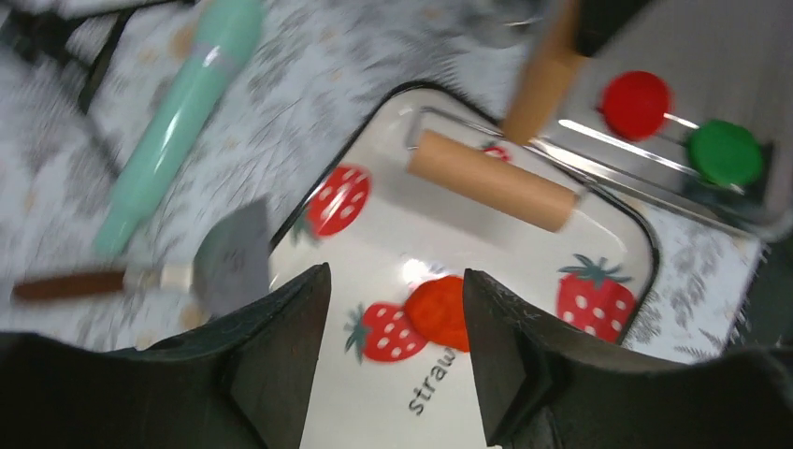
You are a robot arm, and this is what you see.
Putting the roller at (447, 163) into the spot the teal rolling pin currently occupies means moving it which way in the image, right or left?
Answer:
left
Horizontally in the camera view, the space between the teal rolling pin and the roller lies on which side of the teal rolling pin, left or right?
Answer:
right
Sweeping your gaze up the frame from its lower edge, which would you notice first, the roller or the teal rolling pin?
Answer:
the roller
